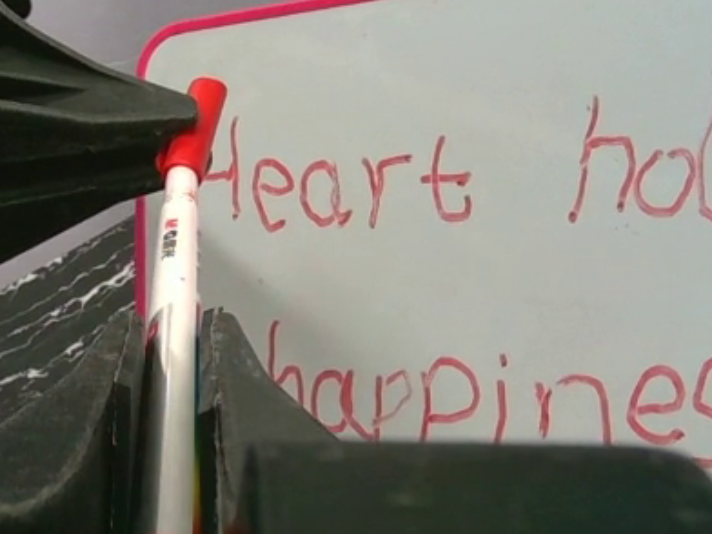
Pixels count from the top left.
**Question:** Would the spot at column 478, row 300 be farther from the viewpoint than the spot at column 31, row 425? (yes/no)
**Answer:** yes

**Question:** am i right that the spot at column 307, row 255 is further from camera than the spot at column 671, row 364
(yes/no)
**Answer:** yes

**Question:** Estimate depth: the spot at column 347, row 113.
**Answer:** Estimated at 33.8 cm.

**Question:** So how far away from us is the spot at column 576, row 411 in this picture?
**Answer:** Somewhere near 30.8 cm.

